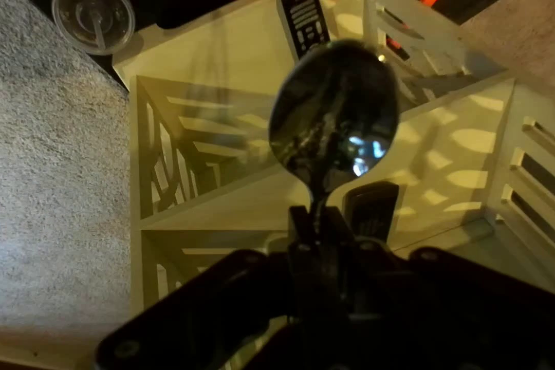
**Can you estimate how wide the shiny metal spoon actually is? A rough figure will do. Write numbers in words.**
Forty-nine millimetres

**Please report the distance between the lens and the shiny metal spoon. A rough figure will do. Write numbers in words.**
One hundred thirty millimetres

